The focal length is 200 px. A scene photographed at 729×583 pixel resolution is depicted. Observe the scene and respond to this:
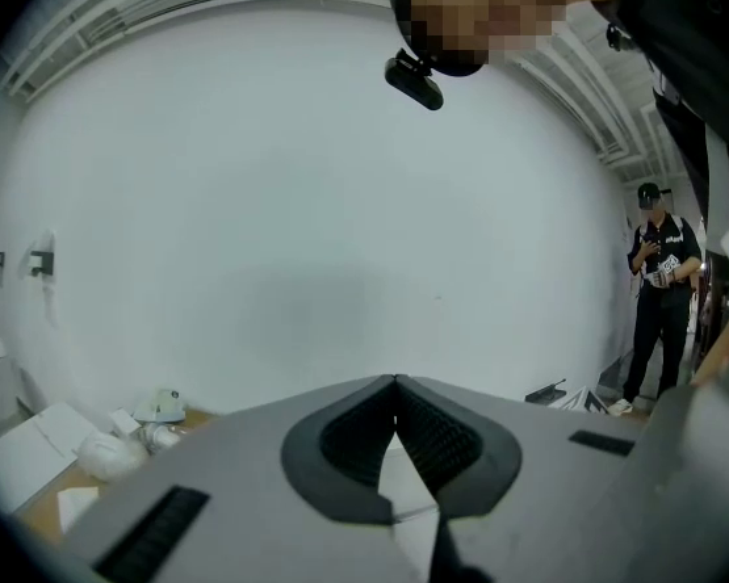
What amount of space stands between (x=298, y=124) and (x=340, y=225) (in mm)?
371

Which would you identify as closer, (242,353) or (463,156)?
(242,353)

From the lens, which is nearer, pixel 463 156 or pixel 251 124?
pixel 251 124

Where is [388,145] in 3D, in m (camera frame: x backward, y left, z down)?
(-0.552, -0.067, -0.482)

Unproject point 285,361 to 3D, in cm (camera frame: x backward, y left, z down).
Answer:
(-53.3, 22.3, 19.7)

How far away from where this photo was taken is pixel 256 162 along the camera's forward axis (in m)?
0.487

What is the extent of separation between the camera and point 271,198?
504 millimetres

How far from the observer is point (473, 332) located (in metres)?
0.640

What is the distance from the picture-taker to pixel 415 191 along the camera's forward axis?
1.888 ft

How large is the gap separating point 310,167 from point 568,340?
1492 mm

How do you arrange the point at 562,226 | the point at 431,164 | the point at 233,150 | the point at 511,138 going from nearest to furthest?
the point at 233,150 < the point at 431,164 < the point at 511,138 < the point at 562,226

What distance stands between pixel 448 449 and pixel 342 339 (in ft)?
1.671

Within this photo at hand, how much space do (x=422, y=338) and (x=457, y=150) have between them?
0.710m

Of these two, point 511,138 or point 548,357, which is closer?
point 511,138

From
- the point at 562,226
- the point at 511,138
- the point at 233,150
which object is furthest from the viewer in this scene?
the point at 562,226

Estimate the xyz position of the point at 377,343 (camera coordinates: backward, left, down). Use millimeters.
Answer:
(-578, -37, 154)

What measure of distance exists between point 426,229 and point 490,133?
627 mm

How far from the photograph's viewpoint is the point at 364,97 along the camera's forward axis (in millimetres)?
526

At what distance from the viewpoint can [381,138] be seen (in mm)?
547

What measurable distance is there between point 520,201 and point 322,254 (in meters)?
0.861

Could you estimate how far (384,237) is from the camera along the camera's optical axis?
1.856ft

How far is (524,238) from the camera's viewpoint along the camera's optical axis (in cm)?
67.3

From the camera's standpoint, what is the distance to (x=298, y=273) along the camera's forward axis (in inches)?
20.82
